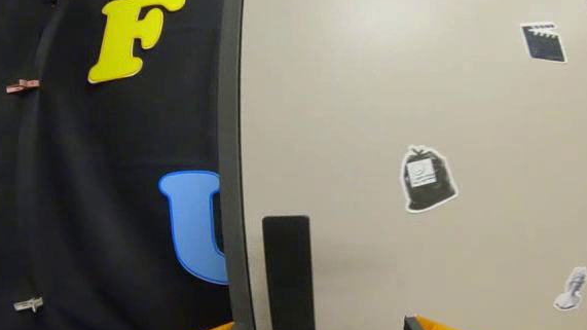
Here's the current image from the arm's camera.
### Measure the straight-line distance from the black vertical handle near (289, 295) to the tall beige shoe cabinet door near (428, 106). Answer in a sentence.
The black vertical handle near (289, 295) and the tall beige shoe cabinet door near (428, 106) sit about 19.3 cm from each other.

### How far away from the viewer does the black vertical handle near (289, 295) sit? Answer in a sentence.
The depth of the black vertical handle near (289, 295) is 23.6 cm.

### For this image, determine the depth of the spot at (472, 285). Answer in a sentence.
The estimated depth of the spot at (472, 285) from the camera is 22.5 cm.

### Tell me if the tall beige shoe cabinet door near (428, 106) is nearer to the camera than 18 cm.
No

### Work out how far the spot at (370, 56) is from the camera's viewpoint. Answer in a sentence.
The distance from the camera to the spot at (370, 56) is 24.0 cm.

